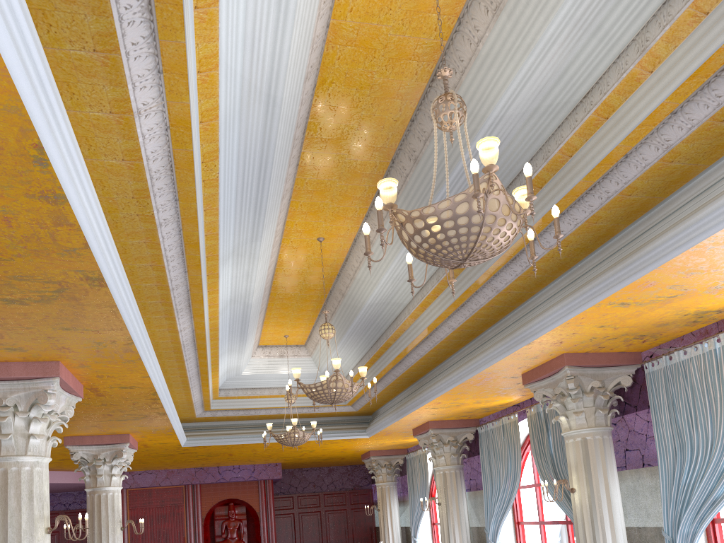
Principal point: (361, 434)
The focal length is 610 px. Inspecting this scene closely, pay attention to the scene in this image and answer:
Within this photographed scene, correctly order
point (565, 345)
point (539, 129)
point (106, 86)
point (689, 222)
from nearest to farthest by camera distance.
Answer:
point (106, 86)
point (689, 222)
point (539, 129)
point (565, 345)

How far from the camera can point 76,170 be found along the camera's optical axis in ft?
9.71

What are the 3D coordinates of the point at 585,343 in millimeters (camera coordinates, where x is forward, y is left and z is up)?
(6744, -2484, 1014)

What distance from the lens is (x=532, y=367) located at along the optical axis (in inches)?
305

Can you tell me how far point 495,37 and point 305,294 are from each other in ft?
17.9

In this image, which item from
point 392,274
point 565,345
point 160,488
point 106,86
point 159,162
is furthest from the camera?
point 160,488

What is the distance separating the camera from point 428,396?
9.55m

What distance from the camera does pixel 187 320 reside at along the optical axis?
6804mm

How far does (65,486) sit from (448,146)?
14.8 metres

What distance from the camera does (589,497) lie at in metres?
7.30

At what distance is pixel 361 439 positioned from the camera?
13727 millimetres

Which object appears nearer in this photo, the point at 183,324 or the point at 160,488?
the point at 183,324

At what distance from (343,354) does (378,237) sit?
4.04 m

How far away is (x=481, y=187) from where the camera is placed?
9.82 ft

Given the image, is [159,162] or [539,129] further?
[539,129]

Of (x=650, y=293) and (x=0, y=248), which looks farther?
(x=650, y=293)

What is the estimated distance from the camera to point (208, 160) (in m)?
4.26

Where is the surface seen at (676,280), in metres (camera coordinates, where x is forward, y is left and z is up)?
(4.95, -2.57, 1.26)

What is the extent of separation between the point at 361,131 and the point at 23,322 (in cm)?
328

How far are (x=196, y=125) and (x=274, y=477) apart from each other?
46.6ft

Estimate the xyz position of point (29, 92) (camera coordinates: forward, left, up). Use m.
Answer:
(2.34, 1.29, 1.32)

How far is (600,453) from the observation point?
7.33m

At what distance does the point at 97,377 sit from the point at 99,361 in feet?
2.23
